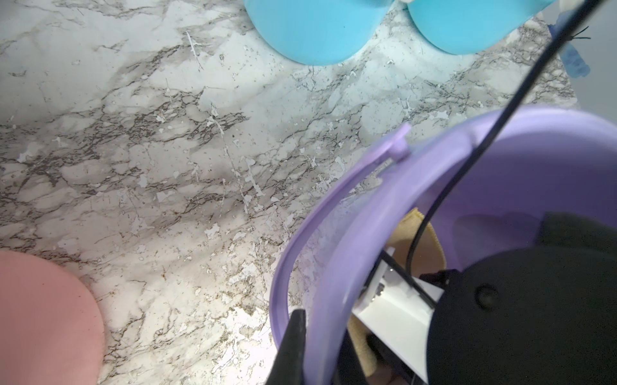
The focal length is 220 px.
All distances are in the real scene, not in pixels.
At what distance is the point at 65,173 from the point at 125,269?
0.102 m

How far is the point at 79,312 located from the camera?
0.183m

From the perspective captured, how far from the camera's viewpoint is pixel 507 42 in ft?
1.175

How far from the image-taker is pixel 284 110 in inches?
10.12

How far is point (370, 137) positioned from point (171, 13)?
264mm

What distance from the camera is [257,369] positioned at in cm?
22.1

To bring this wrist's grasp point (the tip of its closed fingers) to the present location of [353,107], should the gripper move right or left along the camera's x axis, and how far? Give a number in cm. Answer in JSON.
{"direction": "right", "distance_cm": 5.3}

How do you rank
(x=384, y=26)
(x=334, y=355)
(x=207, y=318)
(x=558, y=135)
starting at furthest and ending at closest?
(x=384, y=26) > (x=207, y=318) > (x=558, y=135) > (x=334, y=355)

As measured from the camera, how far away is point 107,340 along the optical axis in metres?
0.197

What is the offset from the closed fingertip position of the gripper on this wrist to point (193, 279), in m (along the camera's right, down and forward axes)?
(-0.118, 0.028, 0.122)

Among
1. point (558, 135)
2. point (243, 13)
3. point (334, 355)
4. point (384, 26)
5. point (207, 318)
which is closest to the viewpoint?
point (334, 355)

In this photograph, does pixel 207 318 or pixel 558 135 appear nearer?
pixel 558 135

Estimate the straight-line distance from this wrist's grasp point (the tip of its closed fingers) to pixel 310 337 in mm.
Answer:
30

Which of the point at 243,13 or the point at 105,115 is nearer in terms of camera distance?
the point at 105,115

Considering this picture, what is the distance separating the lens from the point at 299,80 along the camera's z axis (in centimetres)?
26.5

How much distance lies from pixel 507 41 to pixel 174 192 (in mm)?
539

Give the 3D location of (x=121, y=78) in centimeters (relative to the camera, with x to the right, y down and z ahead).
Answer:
(-19.6, -11.4, 22.4)

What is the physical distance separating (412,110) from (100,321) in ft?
1.319

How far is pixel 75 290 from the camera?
0.598ft

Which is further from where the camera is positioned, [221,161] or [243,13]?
[243,13]

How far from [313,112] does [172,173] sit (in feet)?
0.555

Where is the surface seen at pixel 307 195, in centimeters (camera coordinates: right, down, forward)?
(-0.5, -0.1, 25.2)

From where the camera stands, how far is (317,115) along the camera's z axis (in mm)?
265

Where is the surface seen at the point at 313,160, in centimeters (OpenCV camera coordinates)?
(0.3, -3.9, 25.8)

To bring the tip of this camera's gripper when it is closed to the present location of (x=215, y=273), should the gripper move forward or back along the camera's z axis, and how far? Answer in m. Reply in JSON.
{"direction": "forward", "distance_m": 0.127}

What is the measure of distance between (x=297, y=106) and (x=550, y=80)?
0.439 m

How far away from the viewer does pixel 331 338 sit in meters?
0.065
